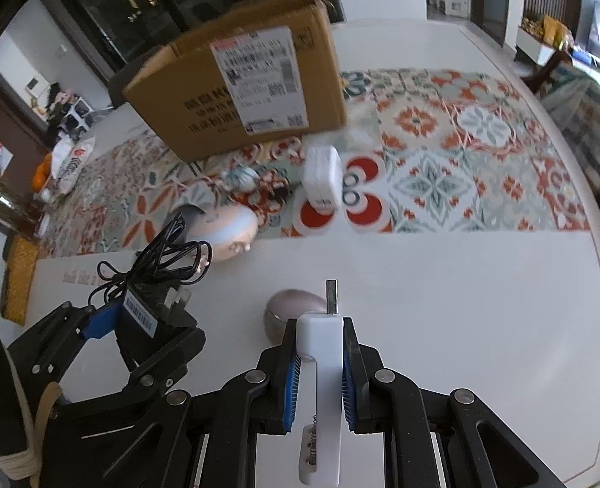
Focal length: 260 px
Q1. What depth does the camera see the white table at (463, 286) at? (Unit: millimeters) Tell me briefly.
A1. I'd estimate 180 millimeters.

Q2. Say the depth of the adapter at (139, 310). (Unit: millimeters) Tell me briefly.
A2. It's about 131 millimeters away.

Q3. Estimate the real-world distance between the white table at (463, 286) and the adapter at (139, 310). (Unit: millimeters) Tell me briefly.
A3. 234 millimeters

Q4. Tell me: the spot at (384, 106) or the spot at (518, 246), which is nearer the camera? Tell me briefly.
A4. The spot at (518, 246) is the nearer one.

